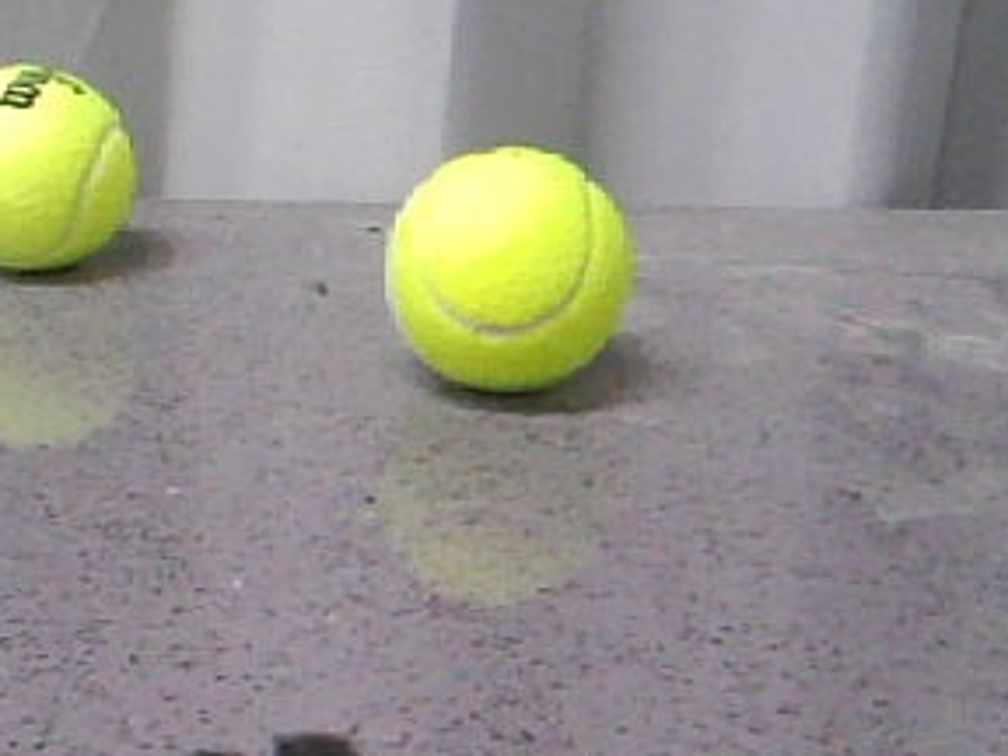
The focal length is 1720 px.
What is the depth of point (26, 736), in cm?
31.2
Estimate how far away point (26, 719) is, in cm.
31.9
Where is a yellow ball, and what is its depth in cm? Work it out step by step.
Position in the image: (509, 250)
Edges: (386, 269), (631, 269)
Apparent size = 631 - 386 = 245 px
Physical size: about 6.5 cm
Distance = focal length * physical size / apparent size = 1720 * 6.5 / 245 = 45.6 cm
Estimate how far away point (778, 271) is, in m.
0.59
